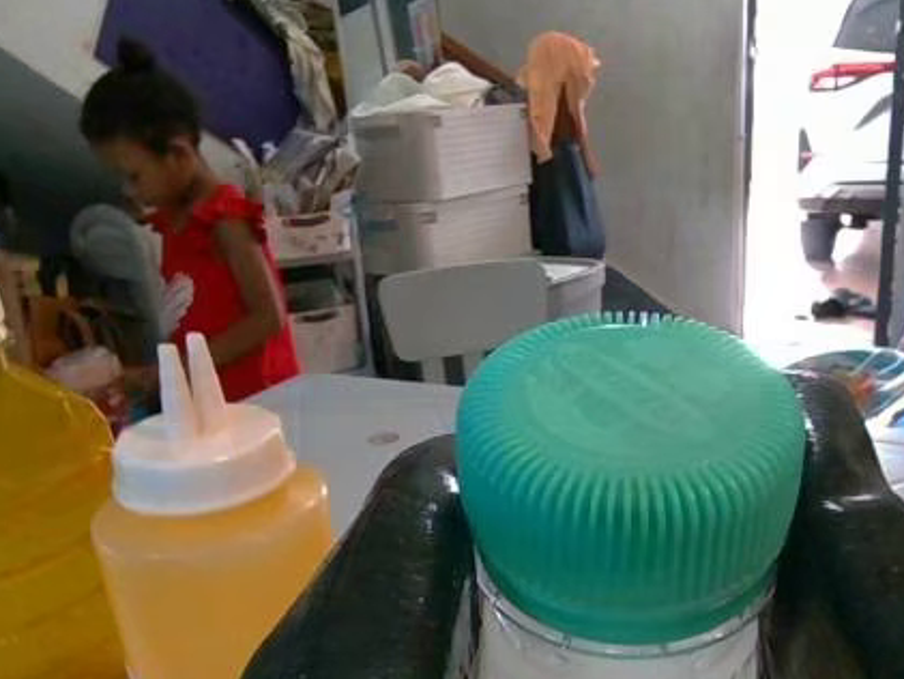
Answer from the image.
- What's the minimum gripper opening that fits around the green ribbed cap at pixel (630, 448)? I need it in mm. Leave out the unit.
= 27
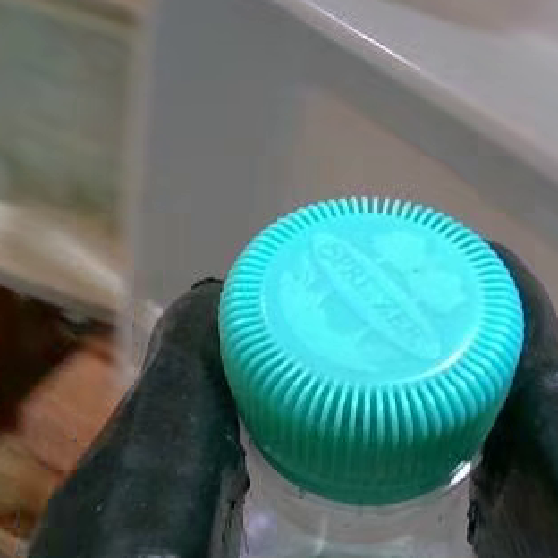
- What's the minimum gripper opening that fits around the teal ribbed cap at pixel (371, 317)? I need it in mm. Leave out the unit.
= 30
